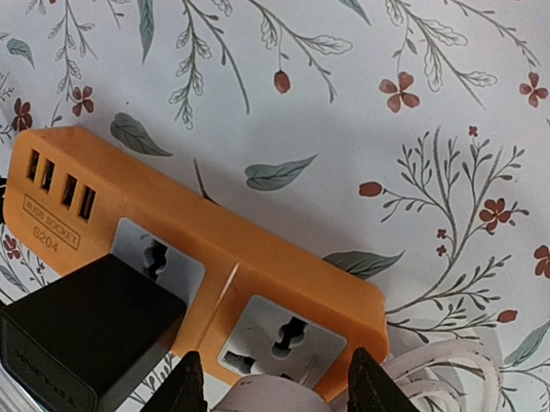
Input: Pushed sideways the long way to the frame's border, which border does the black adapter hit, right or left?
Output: right
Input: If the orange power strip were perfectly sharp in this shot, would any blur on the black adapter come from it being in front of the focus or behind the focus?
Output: in front of the focus
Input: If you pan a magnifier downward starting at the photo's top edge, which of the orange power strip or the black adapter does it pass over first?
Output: the orange power strip
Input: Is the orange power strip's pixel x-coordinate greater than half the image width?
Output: no
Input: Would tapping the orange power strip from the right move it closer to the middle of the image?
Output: no
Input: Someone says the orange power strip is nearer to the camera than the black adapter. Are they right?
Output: no
